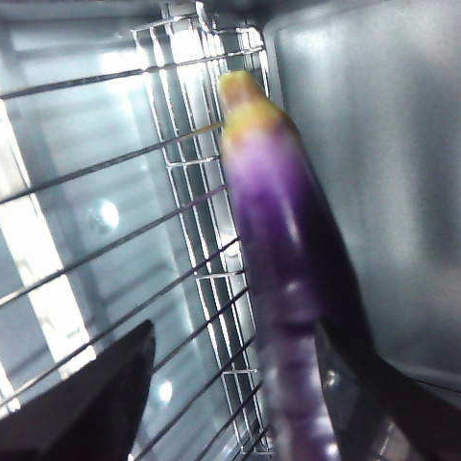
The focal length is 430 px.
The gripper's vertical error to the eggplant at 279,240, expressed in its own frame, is 0.8 in up.
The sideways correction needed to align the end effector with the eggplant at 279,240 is 0.5 in to the right.
